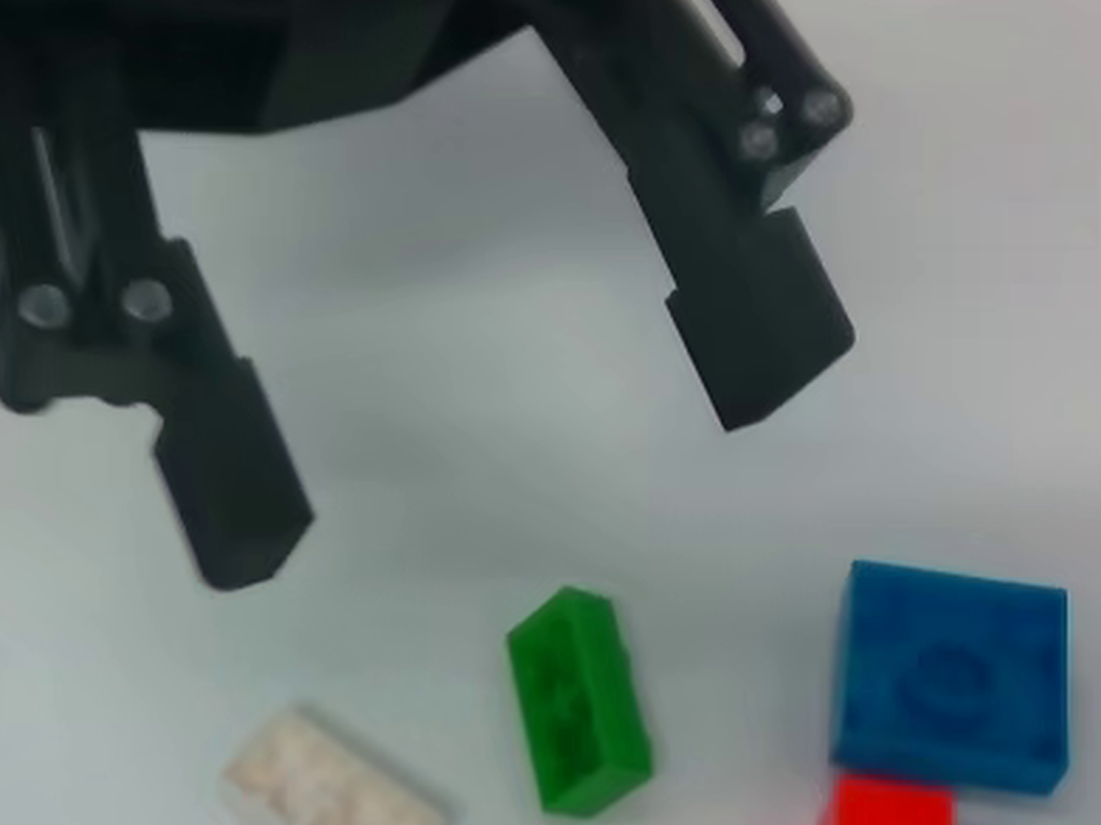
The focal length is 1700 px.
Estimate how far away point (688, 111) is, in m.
0.206
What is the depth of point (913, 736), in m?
0.252
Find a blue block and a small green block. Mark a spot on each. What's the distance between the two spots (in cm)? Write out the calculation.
Blue block: pixel (953, 663), depth ≈ 25.7 cm
Small green block: pixel (573, 665), depth ≈ 26.0 cm
Gap in the image plane ≈ 5.6 cm
Depth gap = 26.0 − 25.7 = 0.3 cm
Total distance = √(gap in the image plane² + depth gap²) = √(5.6² + 0.3²) = 5.6 cm
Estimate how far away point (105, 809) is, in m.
0.265
